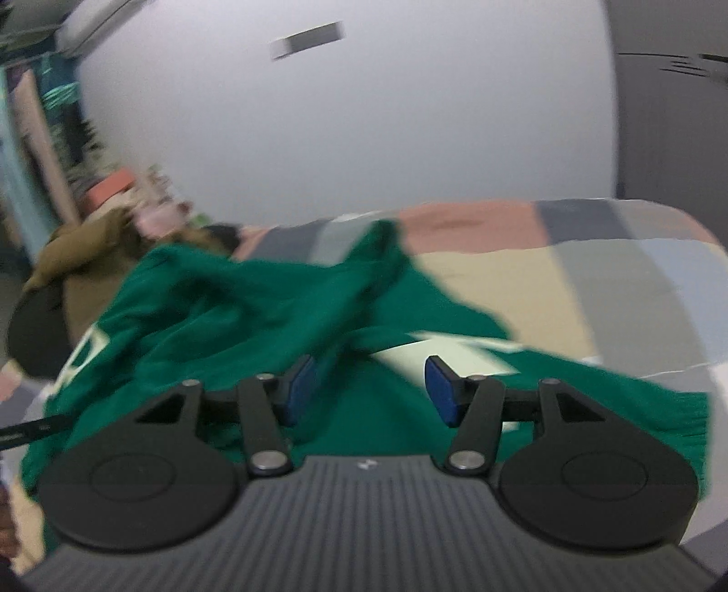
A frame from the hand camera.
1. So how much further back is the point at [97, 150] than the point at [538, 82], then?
I'd say 29.2 centimetres.
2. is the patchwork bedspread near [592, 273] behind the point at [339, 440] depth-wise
yes
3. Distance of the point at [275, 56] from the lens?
I'd estimate 125.5 centimetres.
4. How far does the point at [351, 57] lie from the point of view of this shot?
About 123.2 centimetres.
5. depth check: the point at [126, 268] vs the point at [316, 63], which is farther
The point at [316, 63] is the more distant one.
